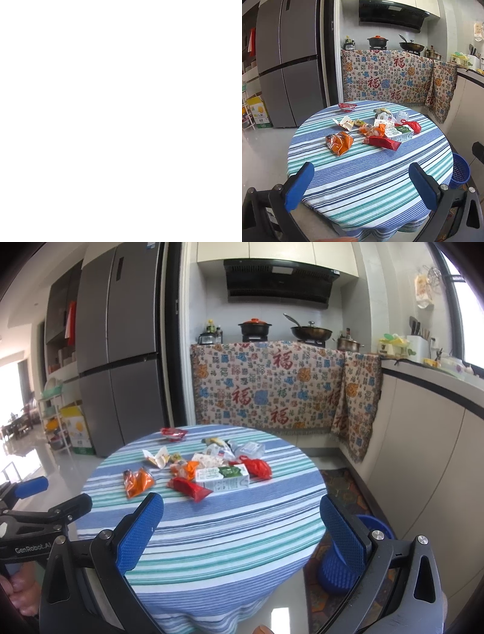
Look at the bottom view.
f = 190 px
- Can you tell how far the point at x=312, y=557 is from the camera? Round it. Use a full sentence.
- The picture puts the point at x=312, y=557 at a depth of 26 inches.
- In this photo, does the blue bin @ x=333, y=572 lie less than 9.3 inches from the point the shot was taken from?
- No.
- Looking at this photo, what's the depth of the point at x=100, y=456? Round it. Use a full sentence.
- Looking through the camera, the point at x=100, y=456 is about 53 inches away.
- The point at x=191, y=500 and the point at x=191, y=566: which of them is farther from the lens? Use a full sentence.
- Ranking the point at x=191, y=500 and the point at x=191, y=566 by depth, the farther comes out as the point at x=191, y=500.
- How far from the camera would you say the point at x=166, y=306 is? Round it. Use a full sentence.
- Relative to the camera, the point at x=166, y=306 sits at a depth of 32 inches.
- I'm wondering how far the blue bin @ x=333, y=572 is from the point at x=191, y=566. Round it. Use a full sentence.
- Measured point to point, the point at x=191, y=566 and the blue bin @ x=333, y=572 are 21 inches apart.
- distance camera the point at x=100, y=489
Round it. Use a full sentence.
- By my estimate, the point at x=100, y=489 is 15 inches from the camera.
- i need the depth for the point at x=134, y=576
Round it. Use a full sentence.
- The camera sees the point at x=134, y=576 at a depth of 8 inches.
